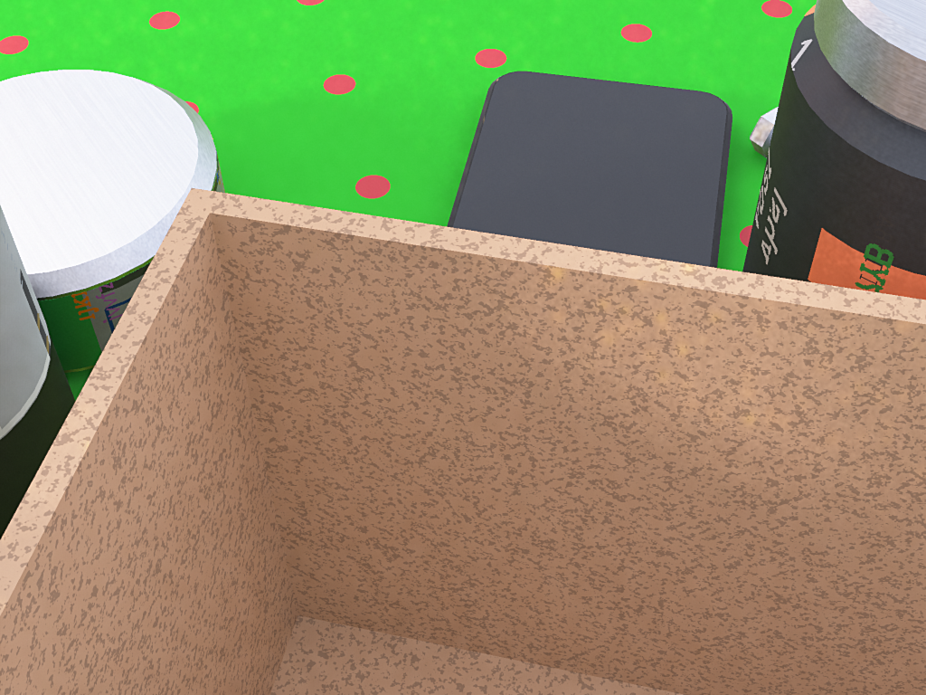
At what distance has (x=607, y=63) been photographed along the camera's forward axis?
1.324 ft

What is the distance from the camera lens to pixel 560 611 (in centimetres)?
24.9

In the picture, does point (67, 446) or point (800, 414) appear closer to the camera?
point (67, 446)

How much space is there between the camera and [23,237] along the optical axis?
306mm

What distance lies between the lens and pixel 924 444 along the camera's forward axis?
18.9 centimetres

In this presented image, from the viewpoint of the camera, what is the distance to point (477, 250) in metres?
0.18

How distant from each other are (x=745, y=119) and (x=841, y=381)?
21.7 cm

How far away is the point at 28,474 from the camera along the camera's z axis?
27.3 cm

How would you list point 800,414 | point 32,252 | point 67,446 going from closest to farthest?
point 67,446 → point 800,414 → point 32,252

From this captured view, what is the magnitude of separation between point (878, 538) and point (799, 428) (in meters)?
0.03

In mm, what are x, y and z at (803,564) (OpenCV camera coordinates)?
(58, 37, 218)

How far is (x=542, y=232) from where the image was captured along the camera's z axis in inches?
13.50

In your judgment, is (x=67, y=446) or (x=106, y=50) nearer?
(x=67, y=446)

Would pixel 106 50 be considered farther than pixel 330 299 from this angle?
Yes

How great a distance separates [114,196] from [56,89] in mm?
48

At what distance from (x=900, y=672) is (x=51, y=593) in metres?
0.16

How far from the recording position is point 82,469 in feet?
0.52

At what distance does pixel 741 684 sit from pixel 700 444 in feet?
0.25

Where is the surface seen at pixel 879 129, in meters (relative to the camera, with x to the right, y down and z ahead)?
(0.064, -0.033, 0.198)

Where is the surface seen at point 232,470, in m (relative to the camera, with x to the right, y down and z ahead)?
(-0.038, 0.021, 0.216)

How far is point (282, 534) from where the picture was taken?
0.25 m

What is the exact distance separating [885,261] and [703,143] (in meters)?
0.16

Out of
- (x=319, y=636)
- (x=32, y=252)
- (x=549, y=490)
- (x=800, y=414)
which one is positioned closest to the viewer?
(x=800, y=414)
